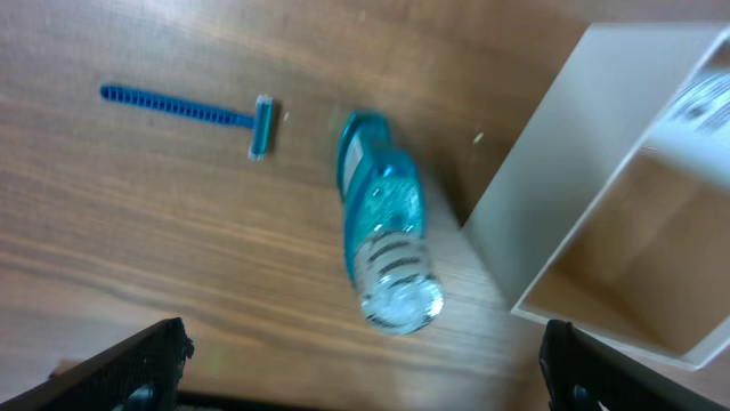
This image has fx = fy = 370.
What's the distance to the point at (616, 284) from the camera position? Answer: 37.2 centimetres
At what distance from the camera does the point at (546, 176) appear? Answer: 25.1 centimetres
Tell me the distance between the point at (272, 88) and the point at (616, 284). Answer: 37.6 centimetres
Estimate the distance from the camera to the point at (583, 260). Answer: 35.7 centimetres
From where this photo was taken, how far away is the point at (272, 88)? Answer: 26.5 centimetres
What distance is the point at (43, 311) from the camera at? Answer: 33.5 centimetres
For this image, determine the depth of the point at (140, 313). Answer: 34.4 centimetres
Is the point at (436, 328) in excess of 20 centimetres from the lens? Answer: yes
